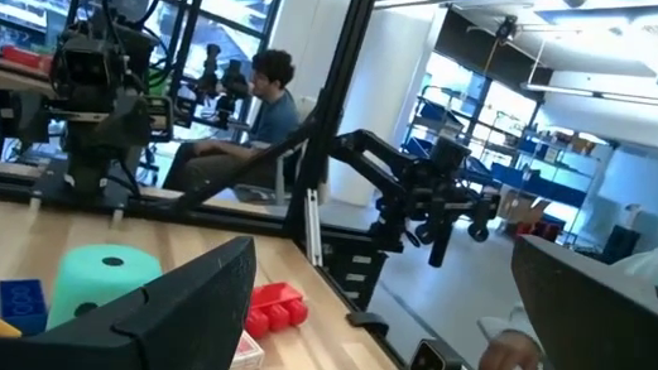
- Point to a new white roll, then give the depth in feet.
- not in this picture
- Point to any table.
- (187, 234)
